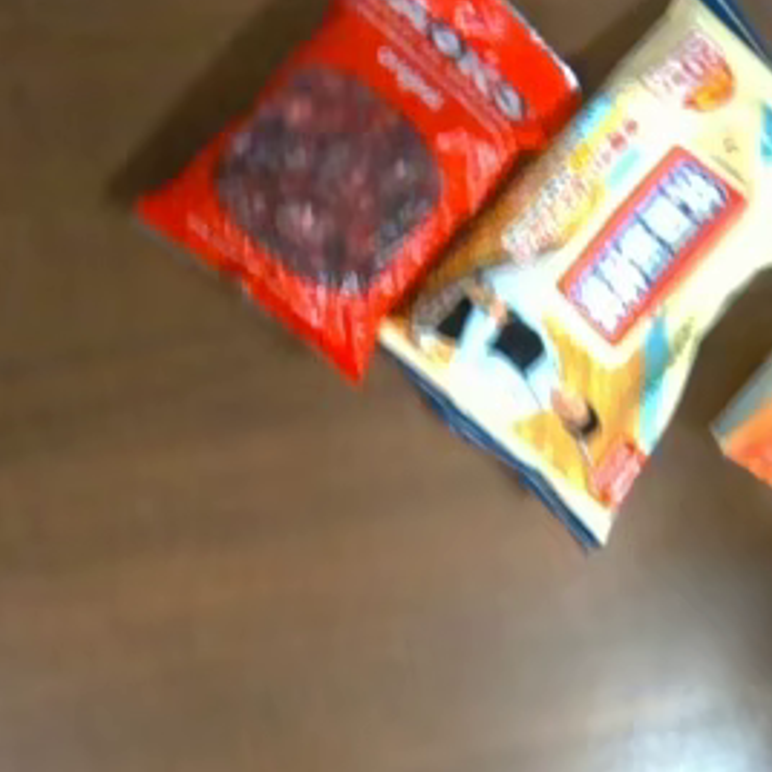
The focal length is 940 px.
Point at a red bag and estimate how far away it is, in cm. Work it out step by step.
Pixel: (324, 197)
Endpoints: (280, 70), (468, 218)
Apparent size = sqrt((468 - 280)^2 + (218 - 70)^2) = 239 px
True size ≈ 9.5 cm
Distance from the camera = focal length * true size / apparent size = 940 * 9.5 / 239 = 37.4 cm
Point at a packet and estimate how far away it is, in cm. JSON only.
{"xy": [707, 168], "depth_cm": 39.4}
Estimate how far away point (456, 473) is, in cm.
42.8
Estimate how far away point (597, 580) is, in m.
0.45
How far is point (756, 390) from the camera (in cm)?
43.4
